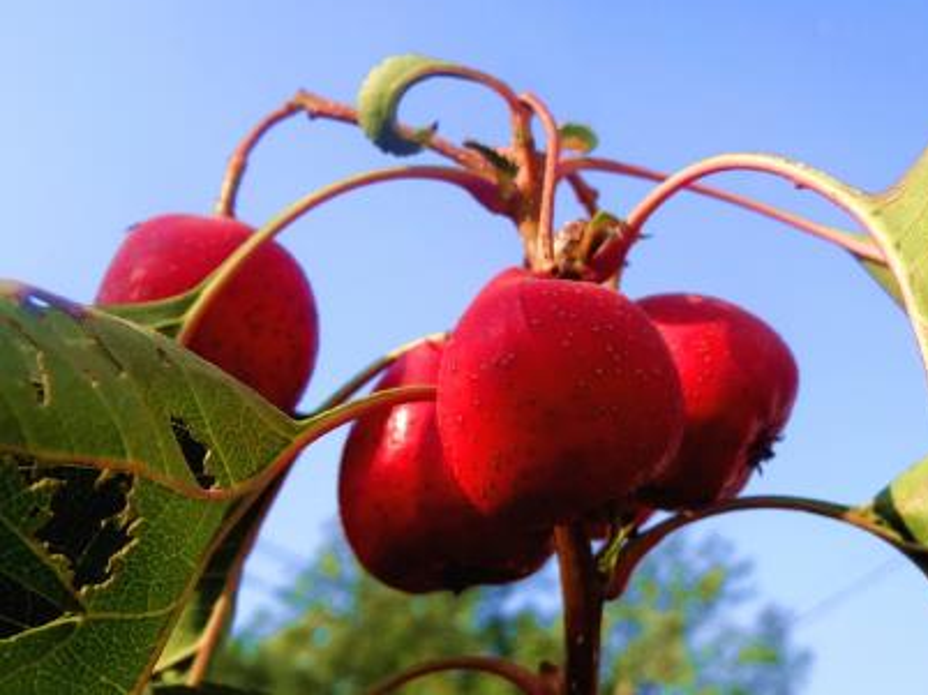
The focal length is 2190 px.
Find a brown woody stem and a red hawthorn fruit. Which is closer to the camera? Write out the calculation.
Brown woody stem: pixel (545, 181), depth: about 21.8 cm
Red hawthorn fruit: pixel (555, 398), depth: about 18.6 cm
Comparison: 18.6 < 21.8
Answer: red hawthorn fruit
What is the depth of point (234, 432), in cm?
18.2
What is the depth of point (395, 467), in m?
0.213
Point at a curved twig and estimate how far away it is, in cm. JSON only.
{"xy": [758, 504], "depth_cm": 22.1}
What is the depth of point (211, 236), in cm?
23.0
